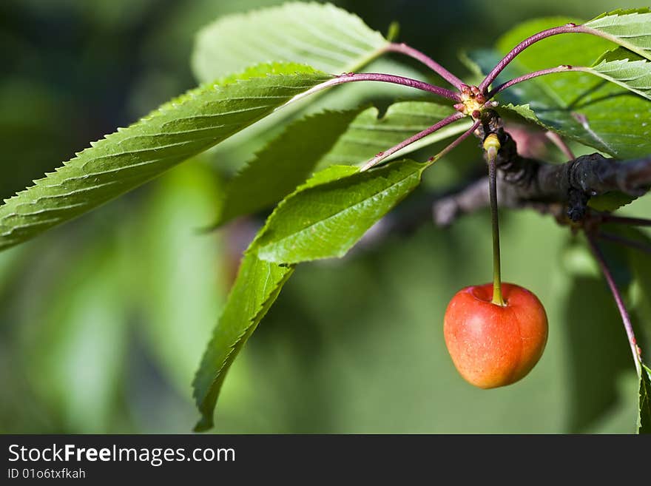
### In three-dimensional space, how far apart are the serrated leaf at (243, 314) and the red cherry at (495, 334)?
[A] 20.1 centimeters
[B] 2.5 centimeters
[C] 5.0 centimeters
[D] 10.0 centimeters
[C] 5.0 centimeters

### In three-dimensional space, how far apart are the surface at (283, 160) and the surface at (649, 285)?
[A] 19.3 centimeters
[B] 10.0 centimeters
[B] 10.0 centimeters

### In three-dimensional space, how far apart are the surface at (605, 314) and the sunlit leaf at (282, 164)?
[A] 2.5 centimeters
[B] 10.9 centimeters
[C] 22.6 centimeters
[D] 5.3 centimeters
[B] 10.9 centimeters

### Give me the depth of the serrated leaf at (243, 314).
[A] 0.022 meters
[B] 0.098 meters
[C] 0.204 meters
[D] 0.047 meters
[C] 0.204 meters

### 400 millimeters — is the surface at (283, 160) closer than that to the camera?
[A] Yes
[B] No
[A] Yes

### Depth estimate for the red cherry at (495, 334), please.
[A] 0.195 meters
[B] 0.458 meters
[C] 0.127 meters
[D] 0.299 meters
[A] 0.195 meters

